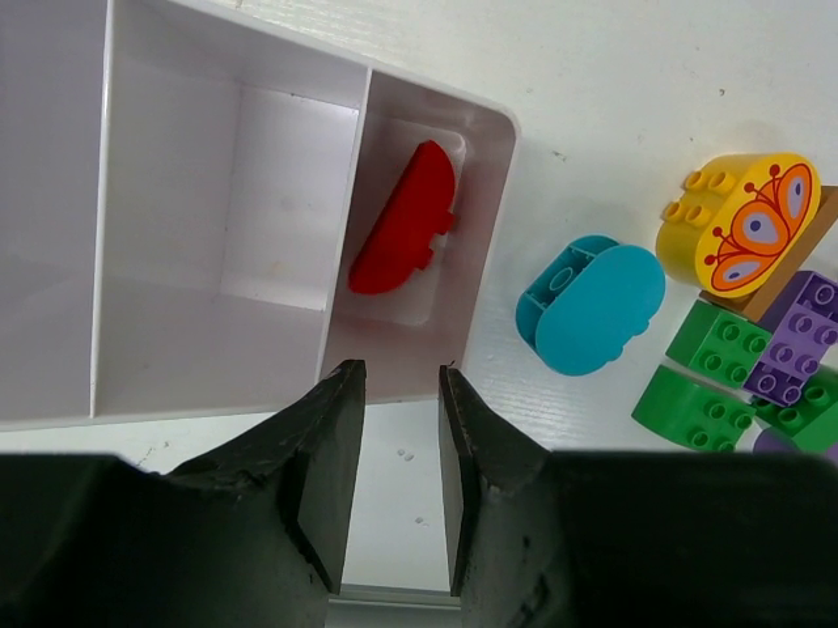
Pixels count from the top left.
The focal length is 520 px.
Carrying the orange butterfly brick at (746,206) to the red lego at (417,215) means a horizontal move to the left in the frame.
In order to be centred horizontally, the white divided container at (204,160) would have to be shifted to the right.
